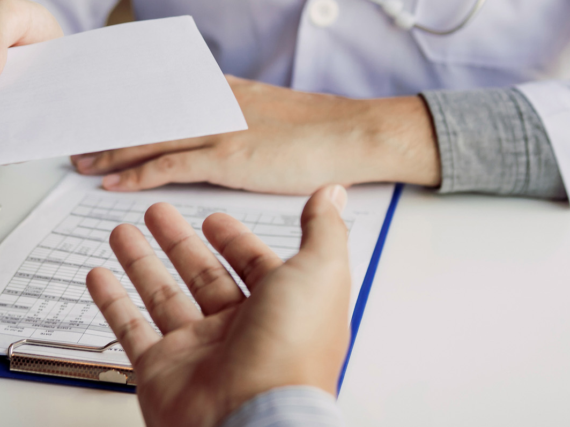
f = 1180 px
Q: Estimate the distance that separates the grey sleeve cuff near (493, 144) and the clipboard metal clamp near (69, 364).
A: 12.7 inches.
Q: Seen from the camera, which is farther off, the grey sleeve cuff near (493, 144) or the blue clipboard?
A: The grey sleeve cuff.
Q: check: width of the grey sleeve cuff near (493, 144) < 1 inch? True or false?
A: False.
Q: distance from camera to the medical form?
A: 27.6 inches.
